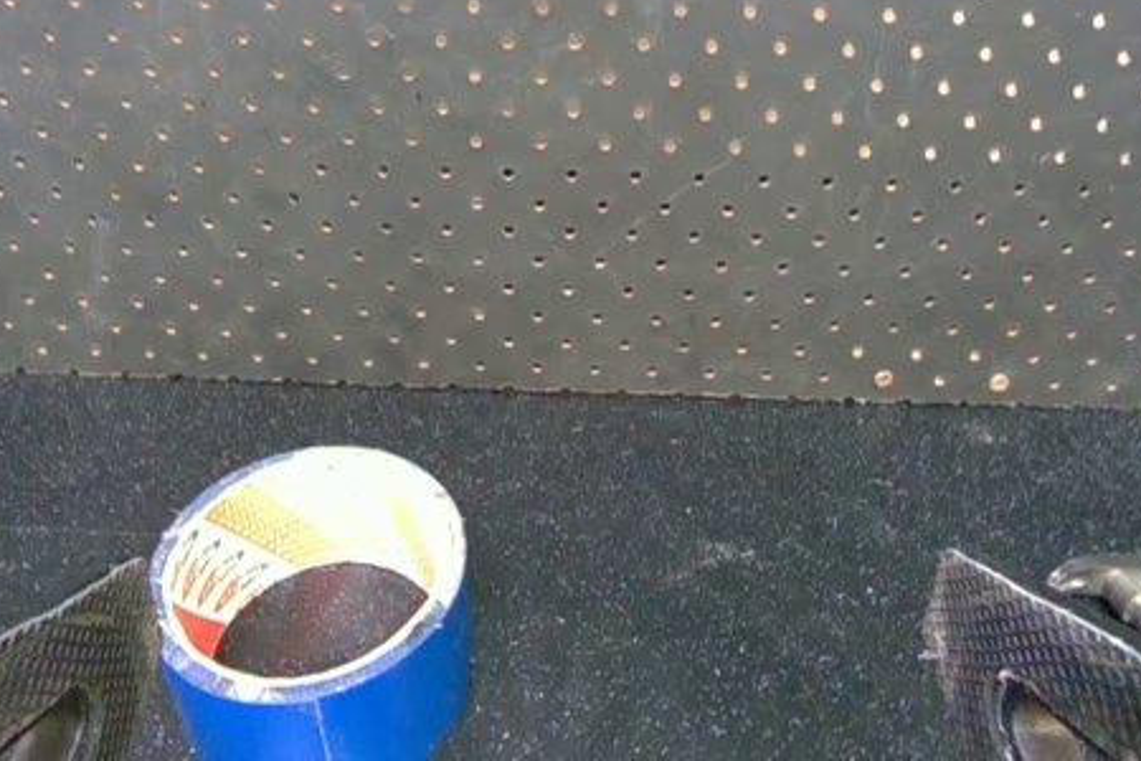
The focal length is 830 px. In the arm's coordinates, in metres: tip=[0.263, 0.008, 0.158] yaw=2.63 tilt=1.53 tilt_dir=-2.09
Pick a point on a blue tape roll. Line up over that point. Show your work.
Blue tape roll: at (363, 711)
Going straight down, the gripper lands: below the image
Offset right in the image ~ -0.045 m
Offset up in the image ~ 0.057 m
Image right, in the arm's axes = (cos(yaw), sin(yaw)) = (cos(2.63), sin(2.63)) = (-0.872, 0.490)
Image up, in the arm's axes = (-sin(yaw), cos(yaw)) = (-0.490, -0.872)
Move = offset right * image right + offset up * image up = -0.045 * (-0.872, 0.490) + 0.057 * (-0.490, -0.872) = (0.011, -0.072) m
Goal = tip + move = (0.263, 0.008) + (0.011, -0.072) = (0.274, -0.064) m
Length of the move = sqrt(0.011**2 + (-0.072)**2) = 0.073 m
Lined up before the move (within 0.02 m)? 0.073 >= 0.02, so no
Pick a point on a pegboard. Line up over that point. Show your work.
Pegboard: at (865, 123)
Going straight down, the gripper lands: below the image
Offset right in the image ~ 0.120 m
Offset up in the image ~ 0.243 m
Image right, in the arm's axes = (cos(yaw), sin(yaw)) = (cos(2.63), sin(2.63)) = (-0.872, 0.490)
Image up, in the arm's axes = (-sin(yaw), cos(yaw)) = (-0.490, -0.872)
Move = offset right * image right + offset up * image up = 0.120 * (-0.872, 0.490) + 0.243 * (-0.490, -0.872) = (-0.224, -0.153) m
Goal = tip + move = (0.263, 0.008) + (-0.224, -0.153) = (0.039, -0.145) m
Length of the move = sqrt((-0.224)**2 + (-0.153)**2) = 0.271 m
Lined up before the move (within 0.02 m)? 0.271 >= 0.02, so no
